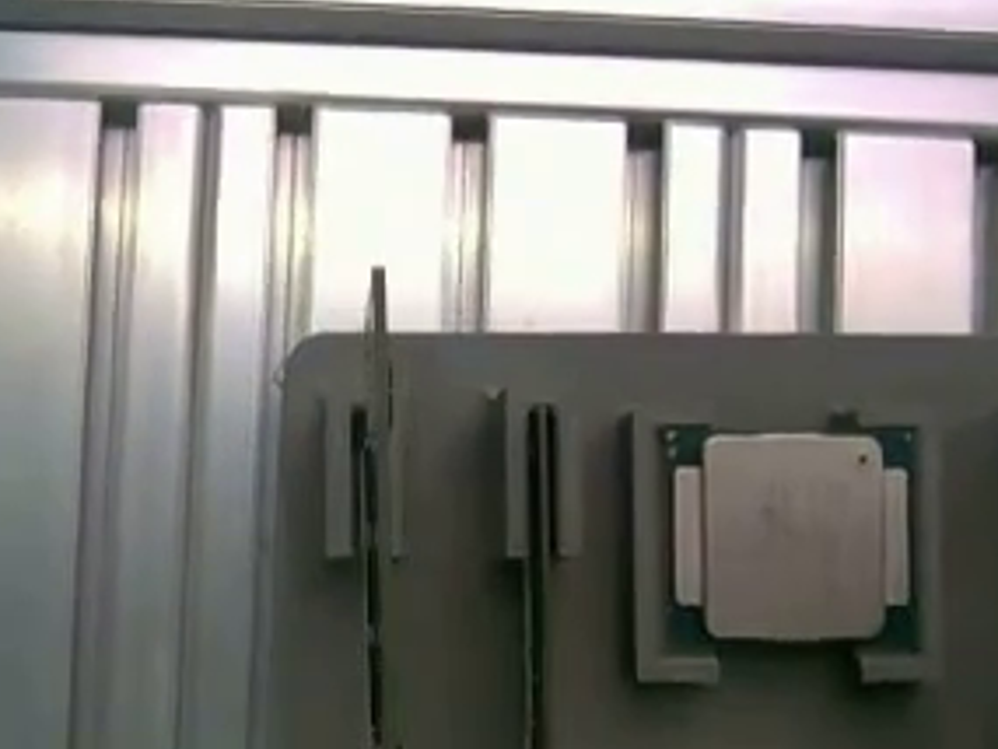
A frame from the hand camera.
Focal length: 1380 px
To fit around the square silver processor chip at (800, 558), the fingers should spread 4cm.
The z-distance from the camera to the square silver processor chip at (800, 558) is 29cm.
